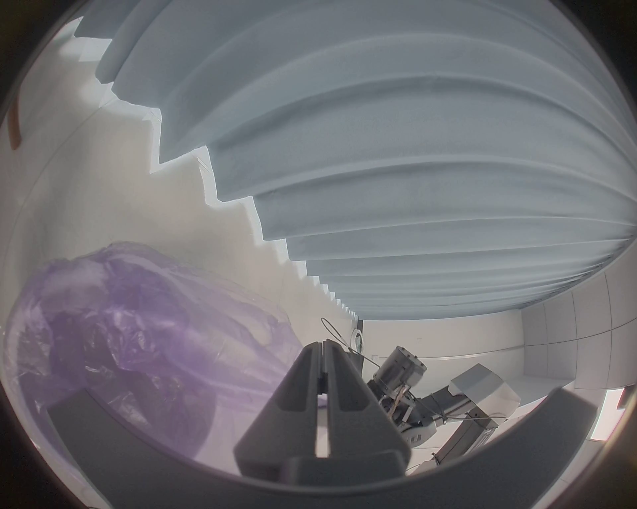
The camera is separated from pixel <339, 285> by 1.09 meters.
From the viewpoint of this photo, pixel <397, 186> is 0.38 meters away.
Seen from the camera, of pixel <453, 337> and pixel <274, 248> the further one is pixel <453, 337>.
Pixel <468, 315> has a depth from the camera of 2.00 meters.
